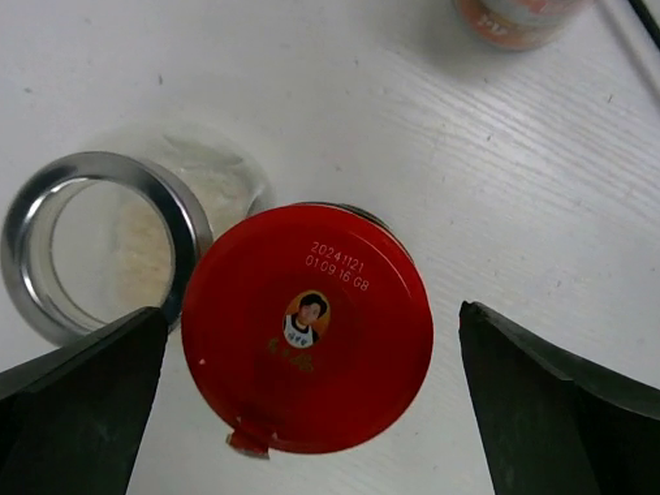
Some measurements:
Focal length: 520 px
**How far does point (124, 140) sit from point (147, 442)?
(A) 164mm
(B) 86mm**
A

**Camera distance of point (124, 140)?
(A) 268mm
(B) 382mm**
A

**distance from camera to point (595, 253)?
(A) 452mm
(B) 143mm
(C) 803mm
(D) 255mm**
D

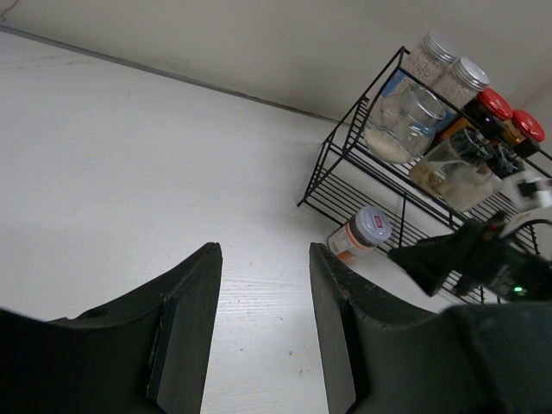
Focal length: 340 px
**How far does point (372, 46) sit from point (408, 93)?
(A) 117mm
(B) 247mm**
B

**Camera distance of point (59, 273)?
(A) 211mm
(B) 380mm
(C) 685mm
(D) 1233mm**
B

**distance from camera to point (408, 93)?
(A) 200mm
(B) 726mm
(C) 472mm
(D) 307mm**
C

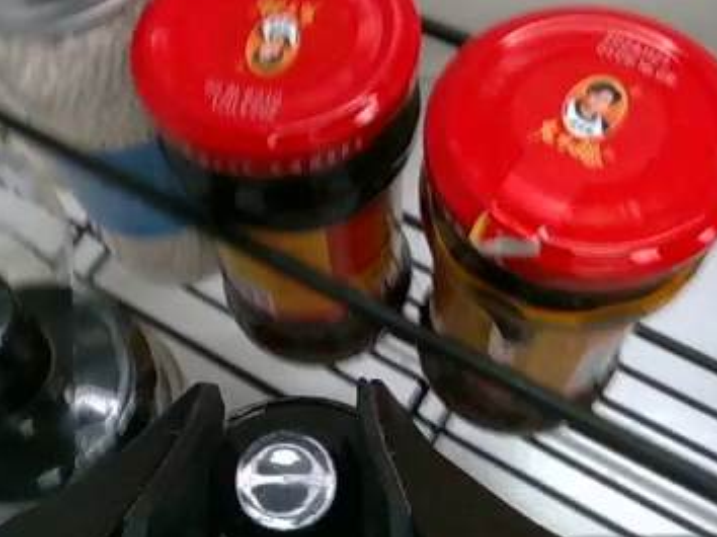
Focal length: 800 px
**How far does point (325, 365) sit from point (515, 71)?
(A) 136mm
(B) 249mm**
A

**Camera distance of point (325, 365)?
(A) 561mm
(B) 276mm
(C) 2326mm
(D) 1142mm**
B

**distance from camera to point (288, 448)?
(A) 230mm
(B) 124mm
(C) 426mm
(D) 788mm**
B

